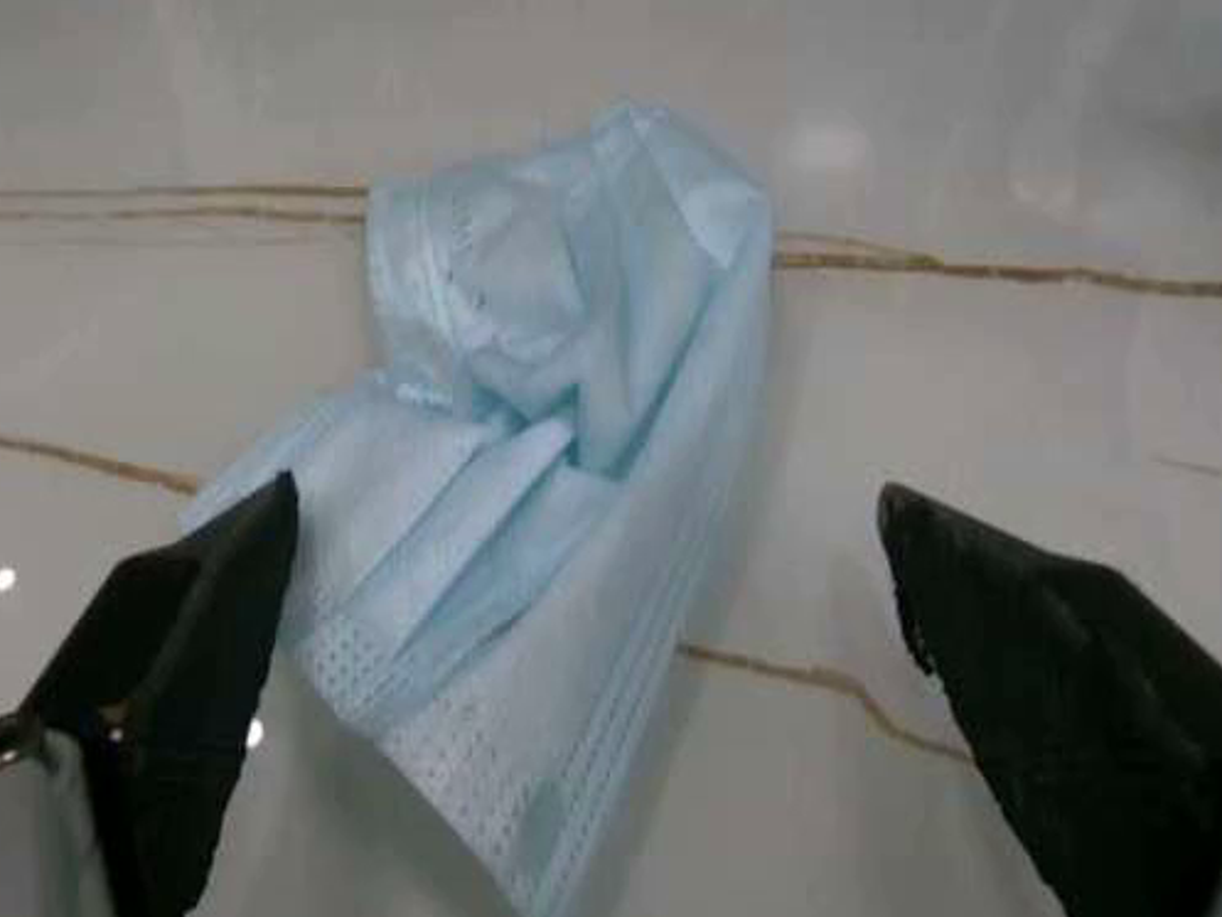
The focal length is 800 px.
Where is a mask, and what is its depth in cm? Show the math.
Pixel: (537, 505)
Opposite edges: (315, 408), (706, 569)
Size in the image = sqrt((706 - 315)^2 + (569 - 408)^2) = 423 px
Physical size ≈ 7.7 cm
Depth = focal length * physical size / size in the image = 800 * 7.7 / 423 = 14.6 cm
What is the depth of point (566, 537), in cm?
13.0
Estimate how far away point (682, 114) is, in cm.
23.2
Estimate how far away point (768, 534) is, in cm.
13.9
